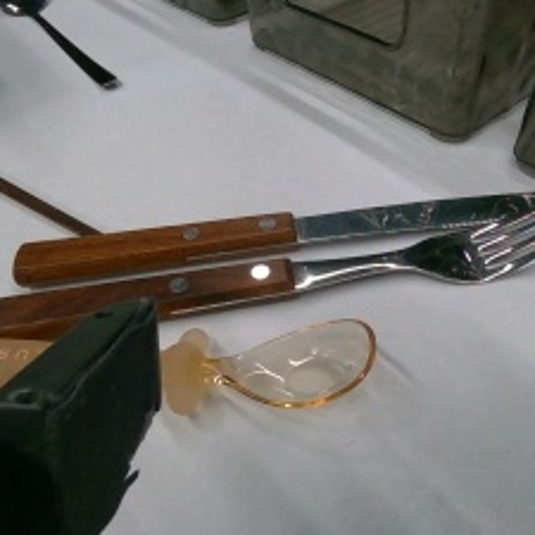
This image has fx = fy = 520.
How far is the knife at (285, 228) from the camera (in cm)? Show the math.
Real span ≈ 1.4 cm
Opposite edges: (283, 211), (288, 249)
Span in pixels = √((288 − 283)² + (249 − 211)²) = 38 px
Distance from the camera = focal length × real span ÷ span in pixels = 520 × 1.4 ÷ 38 = 19.2 cm
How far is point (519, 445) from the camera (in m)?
0.14
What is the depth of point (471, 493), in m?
0.13
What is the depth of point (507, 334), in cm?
15.7
